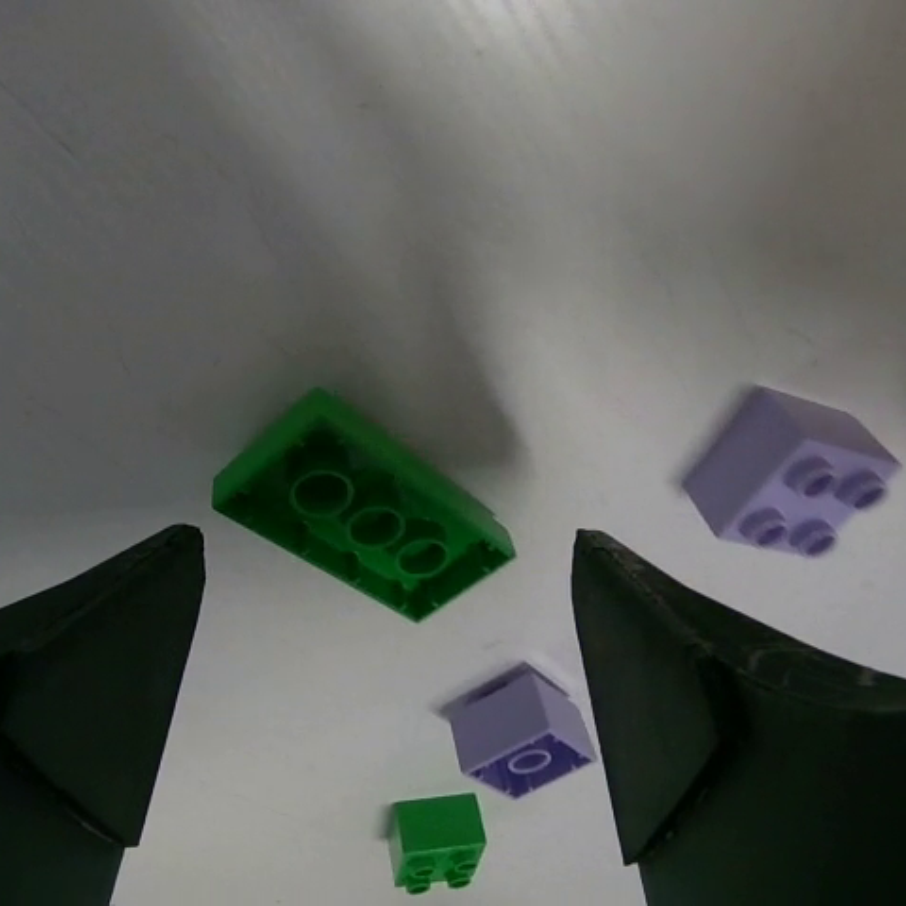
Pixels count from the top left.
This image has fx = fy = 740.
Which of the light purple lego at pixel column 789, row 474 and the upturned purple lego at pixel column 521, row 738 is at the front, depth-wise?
The light purple lego

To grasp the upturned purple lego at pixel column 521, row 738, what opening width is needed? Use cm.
4.1 centimetres

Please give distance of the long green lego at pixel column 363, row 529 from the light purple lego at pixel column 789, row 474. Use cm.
9.4 centimetres

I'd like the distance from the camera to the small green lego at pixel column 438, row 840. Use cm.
27.0 centimetres

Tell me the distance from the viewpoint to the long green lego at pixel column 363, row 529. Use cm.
16.6 centimetres

